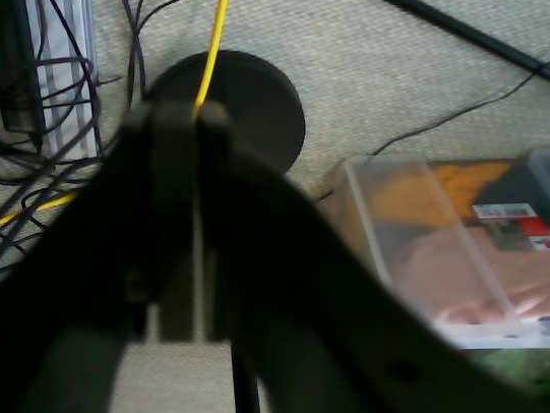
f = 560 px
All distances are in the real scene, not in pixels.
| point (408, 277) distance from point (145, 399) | 0.78 m |
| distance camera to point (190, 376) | 1.19 m |
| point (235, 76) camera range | 0.70 m |
